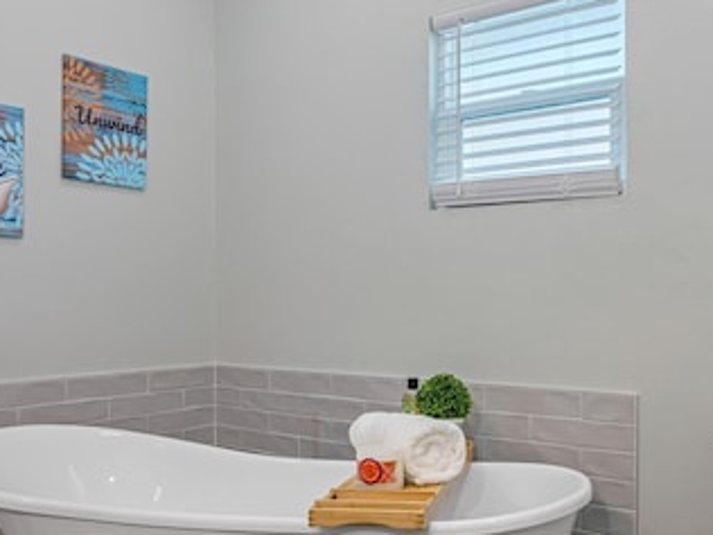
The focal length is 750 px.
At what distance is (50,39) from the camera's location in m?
2.69

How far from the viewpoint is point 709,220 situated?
6.38ft

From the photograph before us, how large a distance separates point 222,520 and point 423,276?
3.86ft

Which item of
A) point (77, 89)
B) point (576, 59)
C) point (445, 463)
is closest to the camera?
point (445, 463)

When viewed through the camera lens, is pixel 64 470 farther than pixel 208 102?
No

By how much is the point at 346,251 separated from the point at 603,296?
3.18ft

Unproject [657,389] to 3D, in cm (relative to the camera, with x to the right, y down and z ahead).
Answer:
(84, 34, 200)

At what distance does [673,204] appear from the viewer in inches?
78.9

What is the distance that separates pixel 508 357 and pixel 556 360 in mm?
158

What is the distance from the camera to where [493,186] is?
7.70ft

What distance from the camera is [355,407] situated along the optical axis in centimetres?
263

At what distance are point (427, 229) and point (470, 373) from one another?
1.65ft

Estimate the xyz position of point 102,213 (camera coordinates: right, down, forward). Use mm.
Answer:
(-919, -189, 2808)

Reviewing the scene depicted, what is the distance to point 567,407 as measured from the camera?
215 centimetres

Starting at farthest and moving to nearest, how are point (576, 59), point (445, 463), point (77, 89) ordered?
point (77, 89) > point (576, 59) > point (445, 463)

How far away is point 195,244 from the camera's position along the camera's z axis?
3.10 meters

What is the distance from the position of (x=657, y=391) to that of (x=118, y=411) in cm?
189

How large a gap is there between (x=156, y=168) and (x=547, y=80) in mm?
1528

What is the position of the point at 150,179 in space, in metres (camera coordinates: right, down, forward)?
(-0.79, -0.33, 2.96)

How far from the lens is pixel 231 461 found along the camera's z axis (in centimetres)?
230

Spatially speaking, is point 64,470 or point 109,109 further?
point 109,109

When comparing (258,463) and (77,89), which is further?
(77,89)

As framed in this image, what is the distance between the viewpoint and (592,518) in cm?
210
